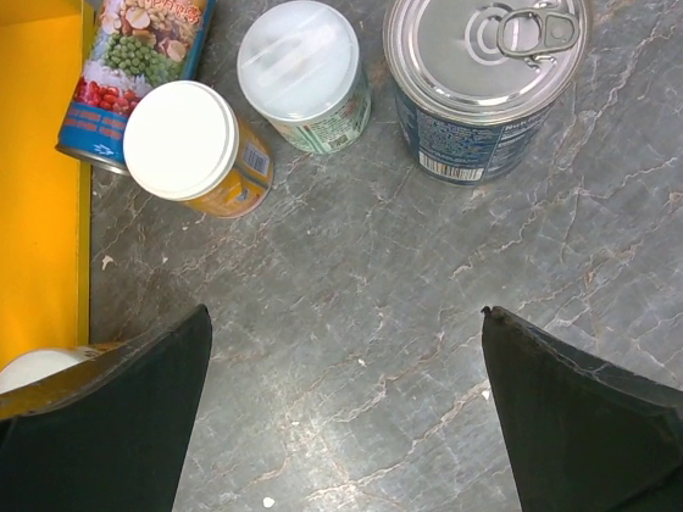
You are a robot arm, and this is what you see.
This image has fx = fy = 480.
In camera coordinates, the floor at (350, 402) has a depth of 11.9 inches.
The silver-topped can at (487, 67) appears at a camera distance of 7.9 inches.
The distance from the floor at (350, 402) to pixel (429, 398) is 2.0 inches.
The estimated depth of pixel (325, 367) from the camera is 12.1 inches.
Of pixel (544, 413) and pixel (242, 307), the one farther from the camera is pixel (242, 307).
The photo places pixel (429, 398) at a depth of 11.6 inches.
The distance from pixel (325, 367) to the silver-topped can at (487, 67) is 7.9 inches.
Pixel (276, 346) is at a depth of 12.4 inches.
